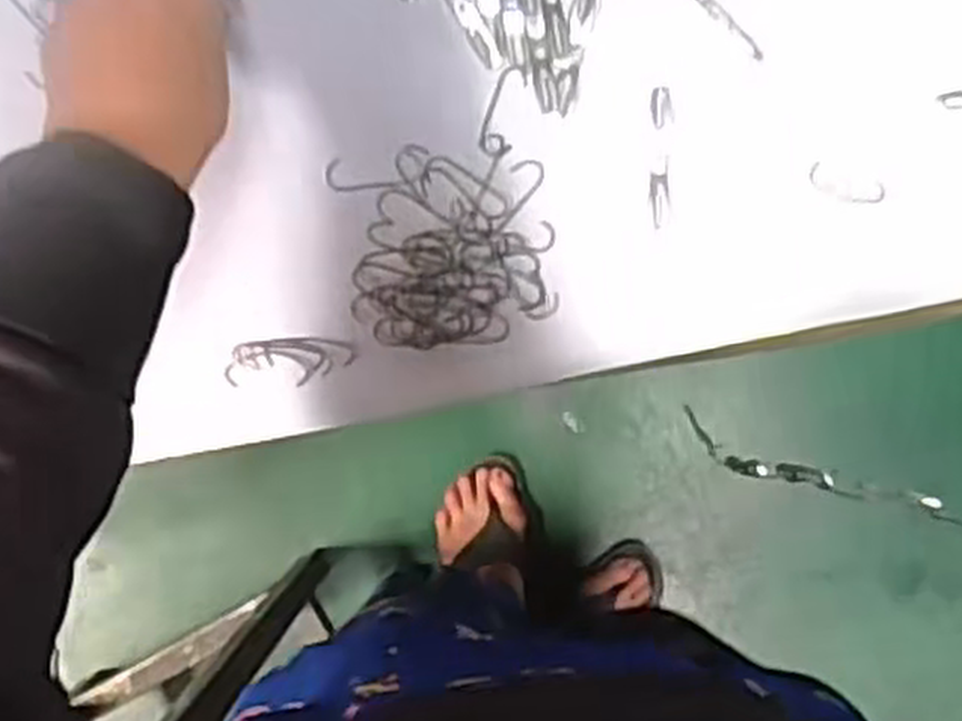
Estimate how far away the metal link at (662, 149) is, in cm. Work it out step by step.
Edges: (661, 85), (660, 229)
Actual size ≈ 6.7 cm
Apparent size = √((661 − 660)² + (229 − 85)²) = 144 px
Focal length ≈ 1130 px
Distance from the camera = focal length × actual size ÷ apparent size = 1130 × 6.7 ÷ 144 = 52.6 cm
